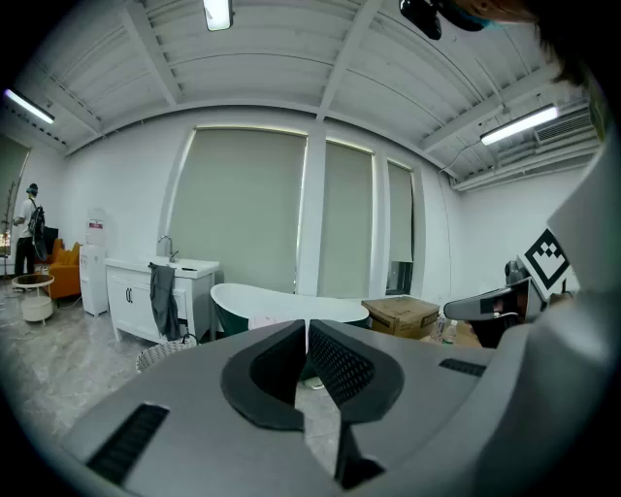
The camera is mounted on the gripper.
Q: What's the depth to pixel x=241, y=315 in metres?
A: About 0.69 m from the camera.
Q: depth from camera for pixel x=240, y=147
Answer in metres.
A: Estimated at 1.50 m.
Q: Along the viewing direction, how far away is pixel x=188, y=183 in metres?
A: Roughly 1.38 m from the viewpoint.
Q: farther from camera: pixel x=180, y=304 or pixel x=224, y=231?
A: Pixel x=224, y=231, it's more distant.
Q: Work out how far pixel x=179, y=201 is from the camera's viewpoint. Answer in metres.
A: That's 1.35 m.
Q: Find the distance between pixel x=352, y=292 and the camera. Answer in metres.
A: The depth is 1.73 m.
